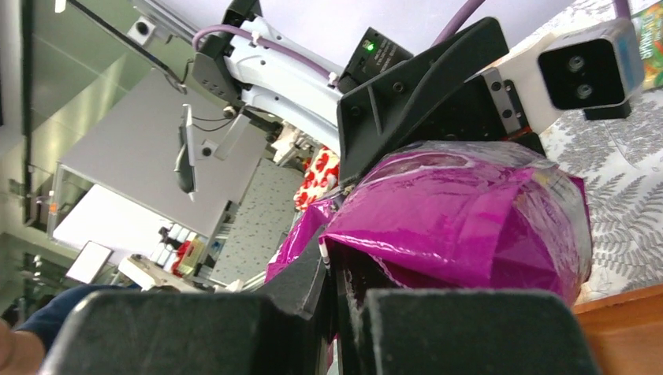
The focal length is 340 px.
the spot at (249, 62) camera range:
36.8 cm
depth of the spot at (346, 85):
29.5 cm
farther from viewpoint the spot at (366, 57) vs the spot at (20, 130):
the spot at (20, 130)
the spot at (638, 72) range from camera:
18.5 cm
